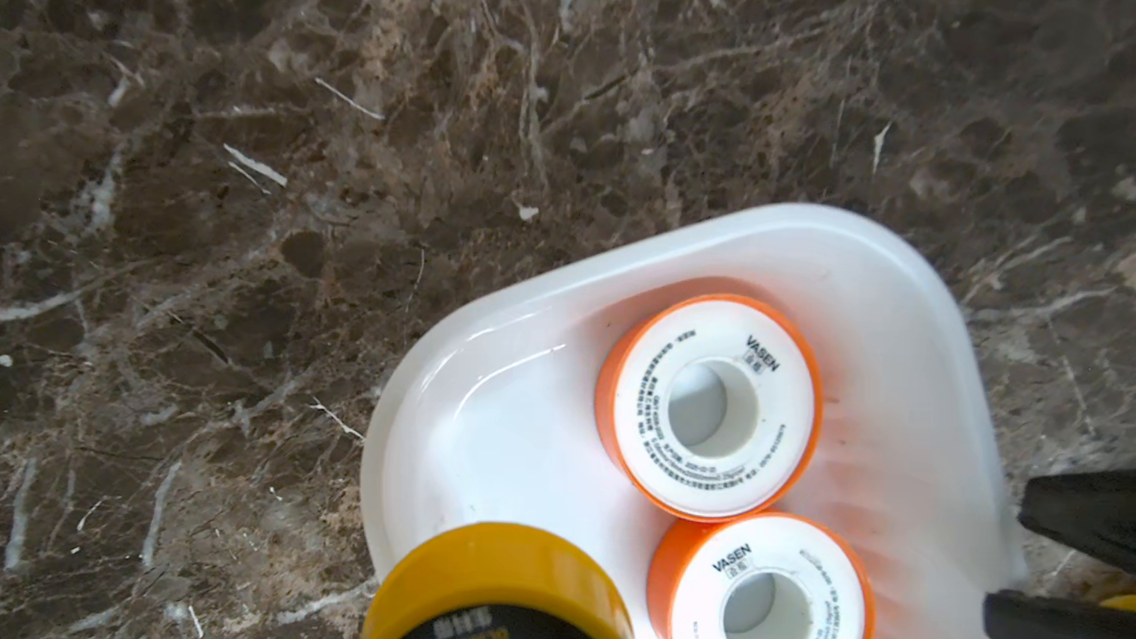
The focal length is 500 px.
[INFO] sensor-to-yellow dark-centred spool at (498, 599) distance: 7.8 cm
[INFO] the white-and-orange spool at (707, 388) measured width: 7.2 cm
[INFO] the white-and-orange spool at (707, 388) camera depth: 17.5 cm
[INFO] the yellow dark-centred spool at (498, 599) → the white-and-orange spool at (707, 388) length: 12.6 cm
